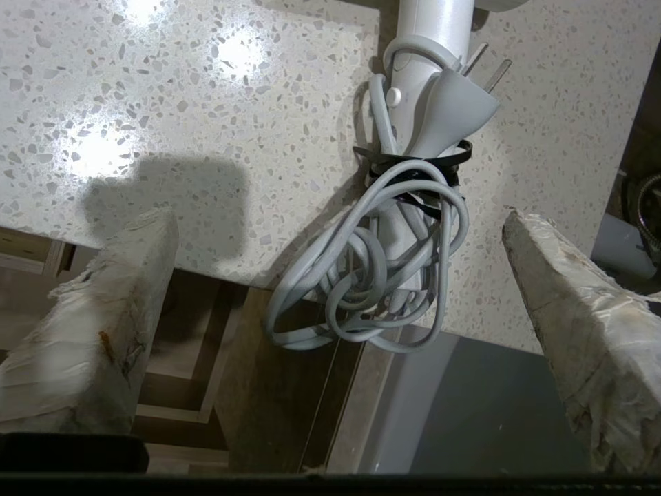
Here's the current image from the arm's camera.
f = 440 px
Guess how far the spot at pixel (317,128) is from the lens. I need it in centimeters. ~20.5 cm
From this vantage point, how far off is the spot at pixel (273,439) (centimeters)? ~65.0 cm
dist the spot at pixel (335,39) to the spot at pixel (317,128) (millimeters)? ~43 mm
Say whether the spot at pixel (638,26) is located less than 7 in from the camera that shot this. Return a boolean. false
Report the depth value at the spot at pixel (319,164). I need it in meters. ~0.208 m
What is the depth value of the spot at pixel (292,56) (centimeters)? ~19.8 cm
